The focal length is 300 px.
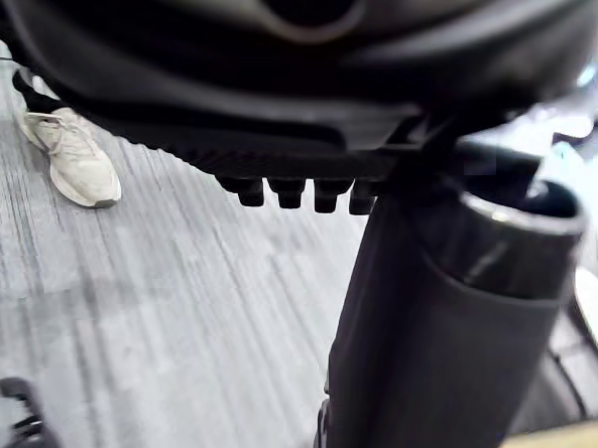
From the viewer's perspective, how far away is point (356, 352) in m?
0.07

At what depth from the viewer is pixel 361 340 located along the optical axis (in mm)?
65

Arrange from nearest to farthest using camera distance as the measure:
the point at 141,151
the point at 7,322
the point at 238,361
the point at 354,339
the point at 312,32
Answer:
the point at 312,32, the point at 354,339, the point at 7,322, the point at 238,361, the point at 141,151

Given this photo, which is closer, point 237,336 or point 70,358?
point 70,358

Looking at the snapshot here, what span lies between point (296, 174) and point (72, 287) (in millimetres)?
674

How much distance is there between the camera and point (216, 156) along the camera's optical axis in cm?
6.7

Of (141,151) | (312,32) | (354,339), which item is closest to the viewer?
(312,32)

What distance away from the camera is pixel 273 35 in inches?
1.80

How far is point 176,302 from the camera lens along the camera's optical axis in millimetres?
661

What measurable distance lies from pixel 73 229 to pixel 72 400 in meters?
0.33

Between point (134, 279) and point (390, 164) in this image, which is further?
point (134, 279)

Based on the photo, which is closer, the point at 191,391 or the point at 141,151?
the point at 191,391

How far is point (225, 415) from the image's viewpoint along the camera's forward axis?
0.58 meters

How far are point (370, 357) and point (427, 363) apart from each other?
0.01 metres

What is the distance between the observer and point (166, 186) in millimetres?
827

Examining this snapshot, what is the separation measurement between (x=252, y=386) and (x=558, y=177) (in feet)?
2.31

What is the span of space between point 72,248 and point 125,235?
0.321 ft

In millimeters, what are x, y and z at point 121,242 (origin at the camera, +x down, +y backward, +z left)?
(41, -677, 386)

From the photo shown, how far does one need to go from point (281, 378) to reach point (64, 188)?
63.8 cm

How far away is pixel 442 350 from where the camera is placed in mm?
53

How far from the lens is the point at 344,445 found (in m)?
0.07

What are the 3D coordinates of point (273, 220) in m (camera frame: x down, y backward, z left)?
(-0.008, -0.956, 0.080)

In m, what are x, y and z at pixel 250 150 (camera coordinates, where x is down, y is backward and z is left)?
(-0.015, -0.062, 0.010)
